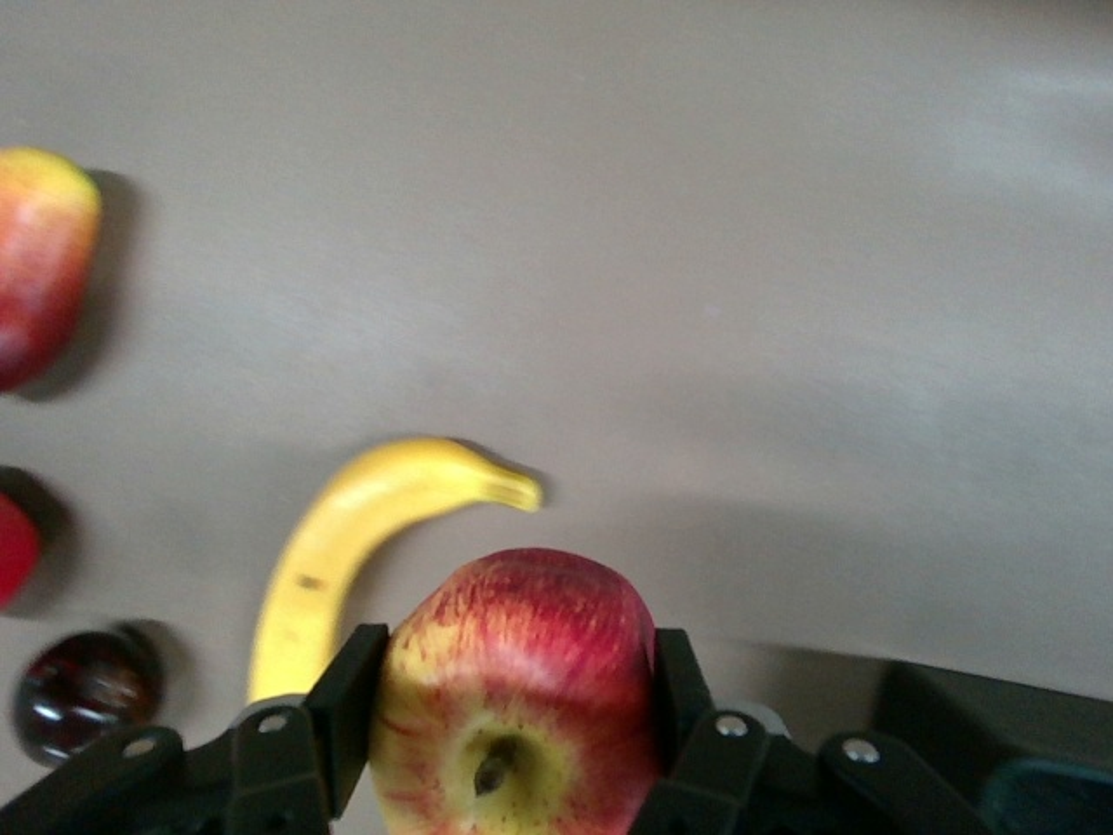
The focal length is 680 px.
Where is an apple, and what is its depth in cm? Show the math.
Pixel: (517, 689)
Opposite edges: (379, 691), (653, 691)
Apparent size = 653 − 379 = 274 px
Actual size ≈ 5.5 cm
Distance from the camera = focal length × actual size / apparent size = 680 × 5.5 / 274 = 13.6 cm
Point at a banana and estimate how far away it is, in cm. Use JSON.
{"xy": [346, 548], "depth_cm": 30.4}
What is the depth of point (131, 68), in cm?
32.6
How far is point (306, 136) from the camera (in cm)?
32.6
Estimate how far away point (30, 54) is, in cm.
32.6
